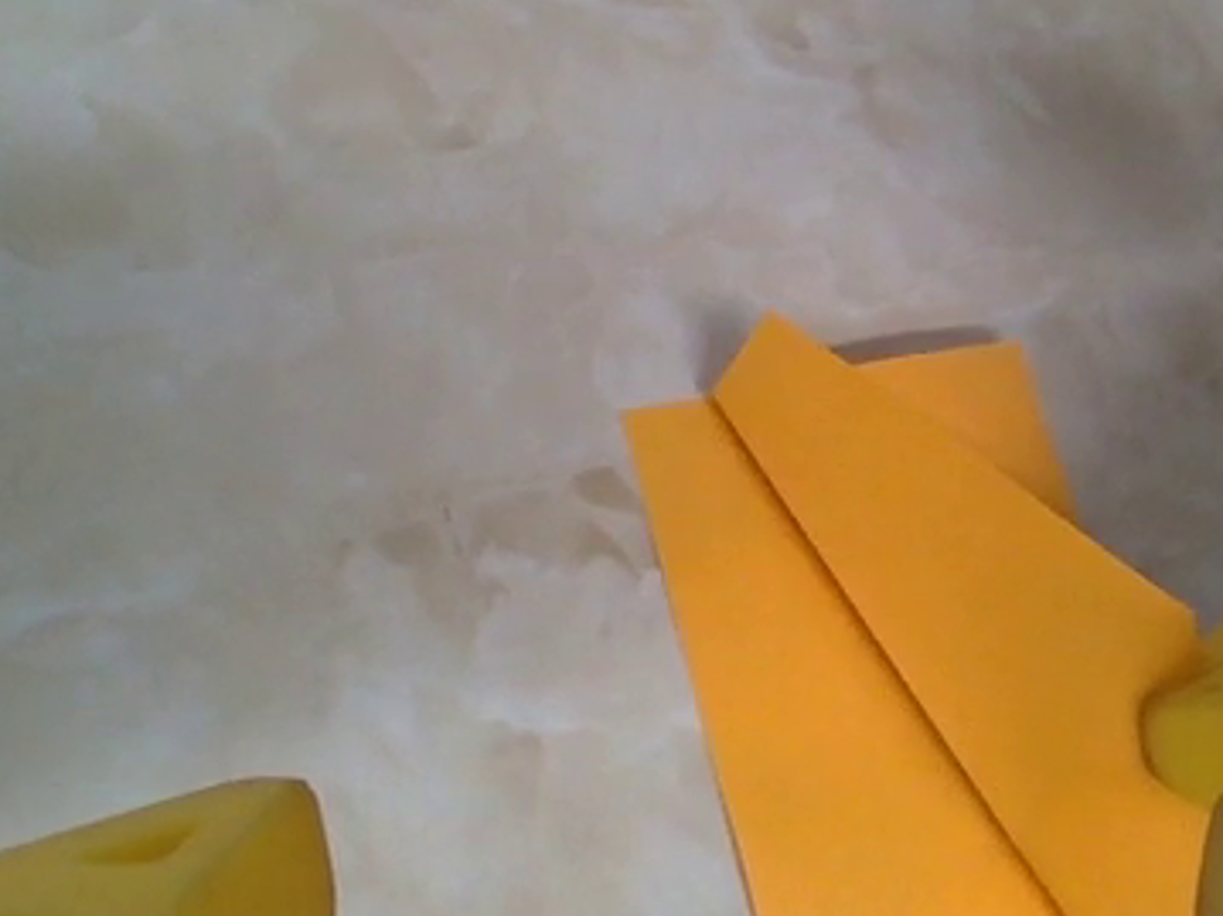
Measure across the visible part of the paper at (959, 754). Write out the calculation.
Physical span: about 7.7 cm
Endpoints: (733, 816), (1141, 706)
Span in the image = sqrt((1141 - 733)^2 + (816 - 706)^2) = 423 px
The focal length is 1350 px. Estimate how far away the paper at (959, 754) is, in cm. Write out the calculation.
Depth = focal length * physical span / span in the image = 1350 * 7.7 / 423 = 24.6 cm
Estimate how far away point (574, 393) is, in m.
0.243
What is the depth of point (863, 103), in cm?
30.2
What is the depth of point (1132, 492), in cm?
30.6
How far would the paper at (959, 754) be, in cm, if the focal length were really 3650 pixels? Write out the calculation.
Depth = focal length * physical span / span in the image = 3650 * 7.7 / 423 = 66.4 cm
